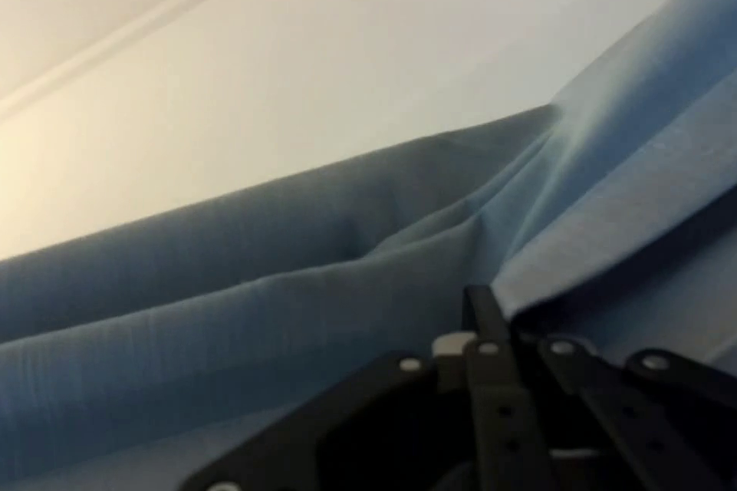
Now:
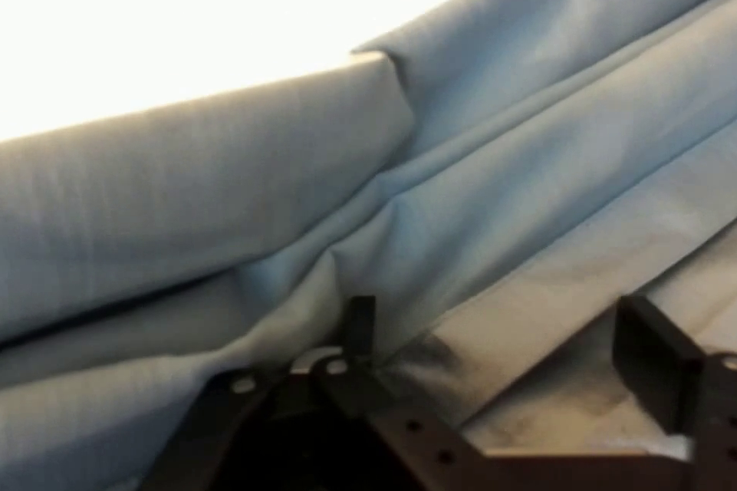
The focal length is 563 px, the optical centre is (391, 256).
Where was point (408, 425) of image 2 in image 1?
on the gripper
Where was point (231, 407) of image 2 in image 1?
on the gripper
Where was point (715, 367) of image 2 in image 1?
on the gripper
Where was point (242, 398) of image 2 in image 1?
on the gripper
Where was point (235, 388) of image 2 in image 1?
on the gripper
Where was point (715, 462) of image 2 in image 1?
on the gripper
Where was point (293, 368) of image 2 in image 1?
on the gripper
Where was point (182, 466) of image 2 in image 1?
on the gripper
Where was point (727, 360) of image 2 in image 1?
on the gripper
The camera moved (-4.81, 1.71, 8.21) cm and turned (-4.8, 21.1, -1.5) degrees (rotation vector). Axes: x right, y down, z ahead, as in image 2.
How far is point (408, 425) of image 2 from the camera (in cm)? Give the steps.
Same point in image 1: it moves with the camera, so can't triangulate
Estimated depth ≈ 9.3 cm
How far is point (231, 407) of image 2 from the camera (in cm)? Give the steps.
Same point in image 1: it moves with the camera, so can't triangulate
Estimated depth ≈ 10.5 cm
